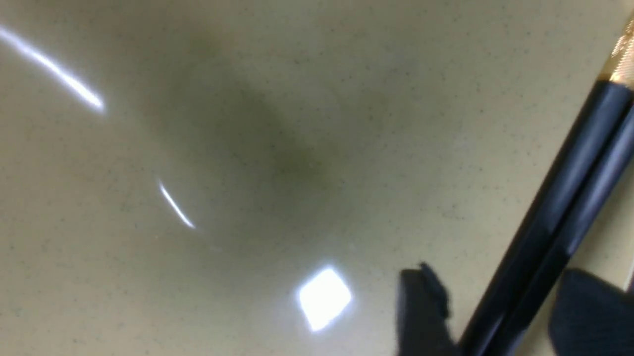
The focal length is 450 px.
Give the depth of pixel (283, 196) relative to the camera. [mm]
Approx. 202 mm.
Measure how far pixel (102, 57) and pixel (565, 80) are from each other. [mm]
Approx. 191 mm.
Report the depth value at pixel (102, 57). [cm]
Approx. 18 cm.
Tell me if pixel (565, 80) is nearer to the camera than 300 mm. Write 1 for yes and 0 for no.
1
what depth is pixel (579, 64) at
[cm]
Approx. 19 cm.
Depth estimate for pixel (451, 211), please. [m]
Approx. 0.20 m.
